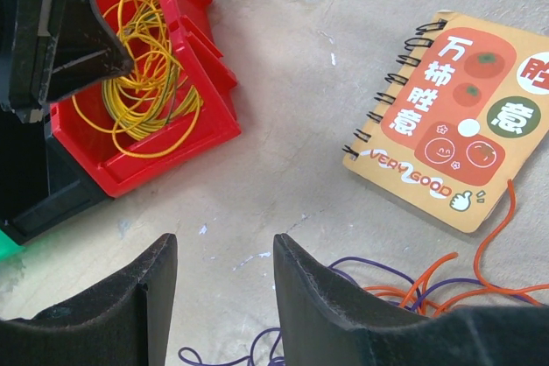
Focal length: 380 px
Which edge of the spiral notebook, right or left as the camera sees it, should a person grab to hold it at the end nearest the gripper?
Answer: left
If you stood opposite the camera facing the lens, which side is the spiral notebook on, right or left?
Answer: left
